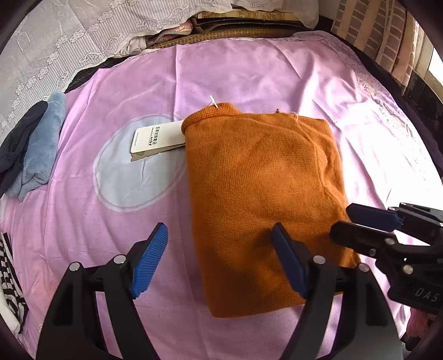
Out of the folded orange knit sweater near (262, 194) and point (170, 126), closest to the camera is the folded orange knit sweater near (262, 194).
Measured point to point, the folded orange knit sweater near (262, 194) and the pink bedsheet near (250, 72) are 28 cm apart.
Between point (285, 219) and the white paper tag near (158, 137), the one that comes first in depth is point (285, 219).
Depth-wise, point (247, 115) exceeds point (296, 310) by 6 cm.
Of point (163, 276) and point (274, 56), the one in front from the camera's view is point (163, 276).
